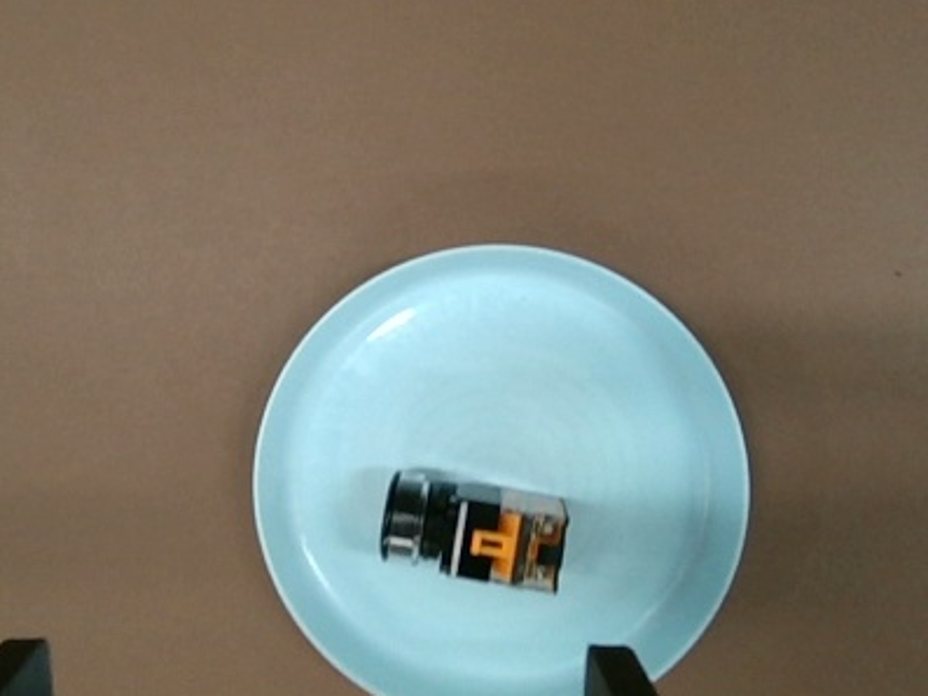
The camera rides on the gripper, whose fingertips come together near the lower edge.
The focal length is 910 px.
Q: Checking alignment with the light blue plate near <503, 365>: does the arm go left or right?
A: right
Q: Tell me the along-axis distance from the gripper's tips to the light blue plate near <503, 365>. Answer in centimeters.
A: 19.5
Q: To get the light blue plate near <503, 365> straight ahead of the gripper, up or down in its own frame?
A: up
